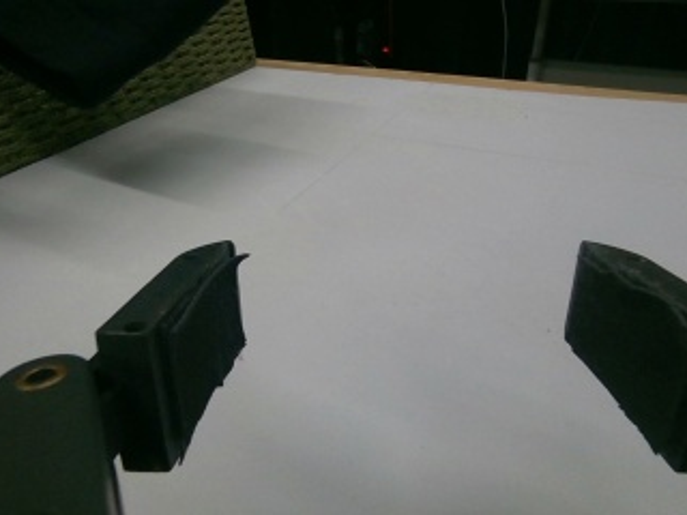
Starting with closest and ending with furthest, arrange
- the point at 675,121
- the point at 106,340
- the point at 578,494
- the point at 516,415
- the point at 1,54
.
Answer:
1. the point at 106,340
2. the point at 578,494
3. the point at 516,415
4. the point at 1,54
5. the point at 675,121

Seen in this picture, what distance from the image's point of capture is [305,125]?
41.5 cm

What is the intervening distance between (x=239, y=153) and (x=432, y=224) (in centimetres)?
18.1

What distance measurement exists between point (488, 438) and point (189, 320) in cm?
12.6

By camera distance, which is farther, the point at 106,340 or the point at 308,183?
the point at 308,183

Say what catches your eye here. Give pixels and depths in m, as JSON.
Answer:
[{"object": "hanging cloth", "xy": [74, 41], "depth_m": 0.288}]

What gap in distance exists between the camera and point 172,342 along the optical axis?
0.234 ft

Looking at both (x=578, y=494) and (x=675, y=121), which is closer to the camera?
(x=578, y=494)

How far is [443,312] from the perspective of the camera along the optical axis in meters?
0.214

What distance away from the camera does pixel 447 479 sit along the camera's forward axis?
151 mm

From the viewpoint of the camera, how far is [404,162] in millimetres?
343

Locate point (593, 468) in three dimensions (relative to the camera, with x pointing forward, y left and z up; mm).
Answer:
(149, -82, -70)

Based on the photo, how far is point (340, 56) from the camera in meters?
1.635

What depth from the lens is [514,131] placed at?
1.218 ft

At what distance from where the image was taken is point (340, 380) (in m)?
0.188

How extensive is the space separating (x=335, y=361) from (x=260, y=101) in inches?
14.02

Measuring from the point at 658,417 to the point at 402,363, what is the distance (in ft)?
0.399

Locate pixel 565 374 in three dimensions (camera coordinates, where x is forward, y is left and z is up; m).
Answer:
(0.179, -0.088, -0.046)
